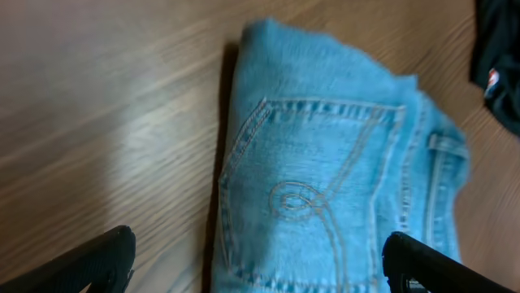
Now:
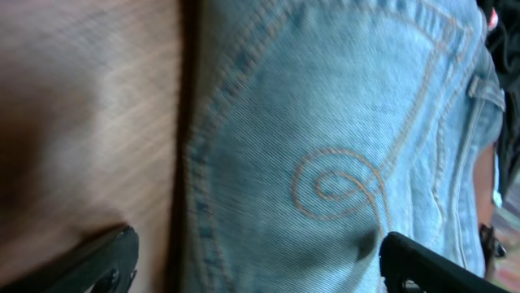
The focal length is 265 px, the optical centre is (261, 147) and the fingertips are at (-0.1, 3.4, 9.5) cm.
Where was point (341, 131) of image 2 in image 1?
[295, 172]
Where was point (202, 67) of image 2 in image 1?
[228, 137]
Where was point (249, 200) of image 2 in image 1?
[247, 207]
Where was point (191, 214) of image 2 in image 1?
[219, 215]
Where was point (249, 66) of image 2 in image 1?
[248, 139]
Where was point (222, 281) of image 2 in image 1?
[233, 254]
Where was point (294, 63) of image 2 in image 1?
[269, 138]
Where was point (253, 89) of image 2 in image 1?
[250, 150]
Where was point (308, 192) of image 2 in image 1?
[278, 204]
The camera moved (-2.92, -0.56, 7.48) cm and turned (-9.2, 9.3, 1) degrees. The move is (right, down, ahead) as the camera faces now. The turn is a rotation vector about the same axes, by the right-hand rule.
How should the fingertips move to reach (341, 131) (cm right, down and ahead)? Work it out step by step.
Match in image 1: (295, 172)
Lens distortion: small
Without the rotation = (295, 172) rotated by (9.2, -9.3, -1) degrees = (252, 129)
Parallax in x = 252 − 341 = -89 px
Pixels from centre = 252 − 261 = -9 px
Depth = (focal length × move right − pixels from centre × move ahead) / parallax = (265 × (-2.92) − (-9) × 7.48) / (-89) = (-773.8 − (-67.32)) / (-89) = -706.48 / (-89) = 7.9 cm
Right of the camera = (x − centre x) × depth / focal length = (341 − 261) × 7.9 / 265 = 2.4 cm
Down from the camera = (y − centre y) × depth / focal length = (131 − 147) × 7.9 / 265 = -0.5 cm
Offset = (right, down, depth) − fingertips = (2.4, -0.5, 7.9) − (-0.1, 3.4, 9.5) = (2.5, -3.9, -1.6) cm
If I closed now, would that point be between the fingertips? no
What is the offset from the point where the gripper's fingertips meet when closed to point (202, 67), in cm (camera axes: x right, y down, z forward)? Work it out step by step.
Match in image 1: (228, 137)
Lens distortion: small
Without the rotation = (228, 137) rotated by (9.2, -9.3, -1) degrees = (181, 94)
Parallax in y = 94 − 67 = 27 px
Pixels from centre = 94 − 147 = -53 px
Depth = (focal length × move down − pixels from centre × move ahead) / parallax = (265 × (-0.56) − (-53) × 7.48) / 27 = (-148.4 − (-396.44)) / 27 = 248.04 / 27 = 9.2 cm
Right of the camera = (x − centre x) × depth / focal length = (202 − 261) × 9.2 / 265 = -2.0 cm
Down from the camera = (y − centre y) × depth / focal length = (67 − 147) × 9.2 / 265 = -2.8 cm
Offset = (right, down, depth) − fingertips = (-2.0, -2.8, 9.2) − (-0.1, 3.4, 9.5) = (-1.9, -6.2, -0.3) cm
If I closed now, would that point be between the fingertips? no
